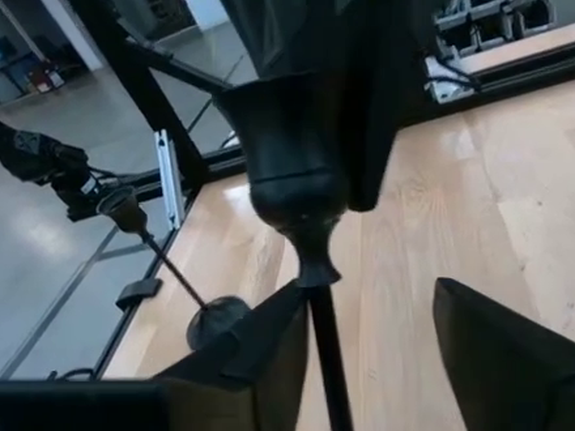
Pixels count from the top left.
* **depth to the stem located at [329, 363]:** 0.097 m
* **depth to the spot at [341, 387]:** 0.098 m
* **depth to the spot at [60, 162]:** 0.766 m
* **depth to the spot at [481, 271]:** 0.353 m
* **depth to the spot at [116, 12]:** 0.584 m
